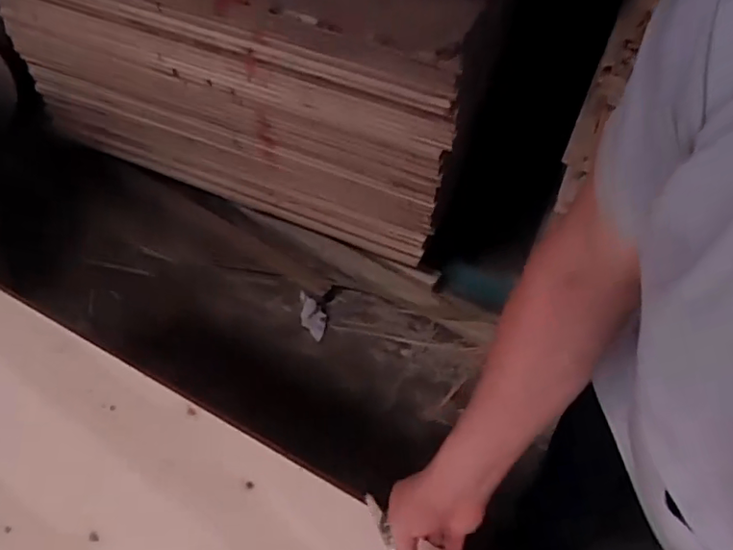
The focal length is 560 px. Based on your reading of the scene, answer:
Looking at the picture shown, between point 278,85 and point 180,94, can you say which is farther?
point 180,94

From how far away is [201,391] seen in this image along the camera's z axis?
1500 mm

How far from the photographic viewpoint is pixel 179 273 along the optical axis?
5.791 ft

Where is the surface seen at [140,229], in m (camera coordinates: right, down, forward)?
(-0.727, -0.147, 1.818)

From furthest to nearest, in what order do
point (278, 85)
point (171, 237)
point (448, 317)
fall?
point (171, 237) → point (448, 317) → point (278, 85)

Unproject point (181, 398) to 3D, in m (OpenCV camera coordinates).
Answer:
(-0.255, 0.171, 0.778)

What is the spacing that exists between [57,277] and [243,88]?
854 millimetres

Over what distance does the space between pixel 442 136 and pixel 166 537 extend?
0.885 meters

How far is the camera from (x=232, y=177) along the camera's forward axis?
5.567 feet

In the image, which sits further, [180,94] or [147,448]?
[180,94]

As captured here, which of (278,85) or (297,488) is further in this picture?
(278,85)

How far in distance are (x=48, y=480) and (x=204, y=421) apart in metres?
0.200

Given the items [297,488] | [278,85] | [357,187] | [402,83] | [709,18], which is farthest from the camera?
[357,187]

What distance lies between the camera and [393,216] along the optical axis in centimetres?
148.8

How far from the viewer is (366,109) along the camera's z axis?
1.204 m

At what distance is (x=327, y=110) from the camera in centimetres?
127.4

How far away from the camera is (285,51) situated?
3.887 feet

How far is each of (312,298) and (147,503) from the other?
1.004 metres

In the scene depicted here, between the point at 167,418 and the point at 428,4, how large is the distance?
2.711 feet

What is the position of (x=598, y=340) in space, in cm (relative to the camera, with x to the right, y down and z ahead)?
(18.9, 5.3, 45.8)

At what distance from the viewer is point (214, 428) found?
752 millimetres

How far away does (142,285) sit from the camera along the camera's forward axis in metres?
1.749

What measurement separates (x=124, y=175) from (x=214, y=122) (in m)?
0.506
